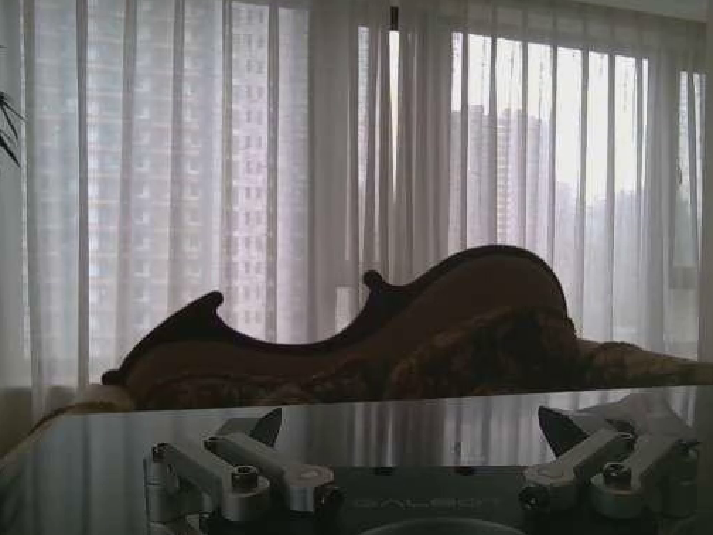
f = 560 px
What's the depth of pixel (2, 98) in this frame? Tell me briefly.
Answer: Roughly 1.80m.
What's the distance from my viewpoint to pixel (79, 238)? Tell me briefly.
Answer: 2.34m from the camera.
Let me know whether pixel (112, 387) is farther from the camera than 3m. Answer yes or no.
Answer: no
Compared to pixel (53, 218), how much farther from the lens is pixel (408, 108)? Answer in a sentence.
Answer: Depth difference is 0.37m.
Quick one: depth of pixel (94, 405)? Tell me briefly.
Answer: 1.54m from the camera.
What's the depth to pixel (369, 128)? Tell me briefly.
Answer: About 2.64m from the camera.
